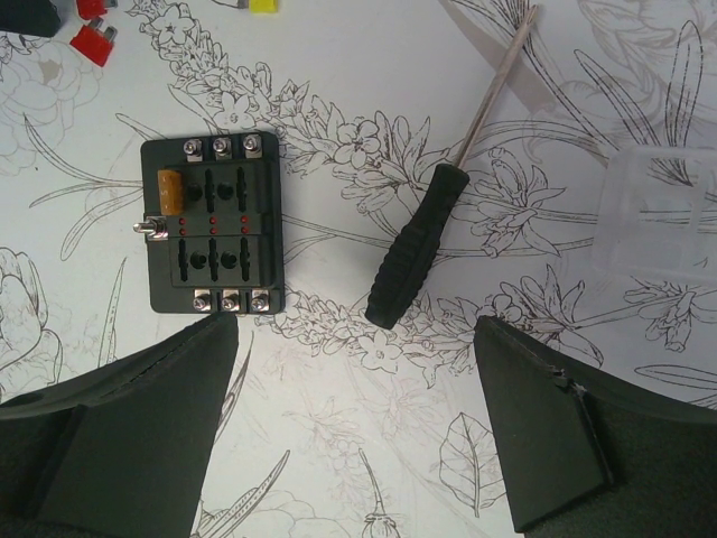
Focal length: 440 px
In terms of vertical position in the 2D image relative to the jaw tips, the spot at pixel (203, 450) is further down.
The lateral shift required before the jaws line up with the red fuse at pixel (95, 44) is 127mm to the left.
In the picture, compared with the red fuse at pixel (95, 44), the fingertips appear lower.
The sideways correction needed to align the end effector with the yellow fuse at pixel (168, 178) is 77mm to the left.
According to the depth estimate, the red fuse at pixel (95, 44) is 217mm from the camera.
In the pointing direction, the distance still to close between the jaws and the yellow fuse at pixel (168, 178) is 68mm.
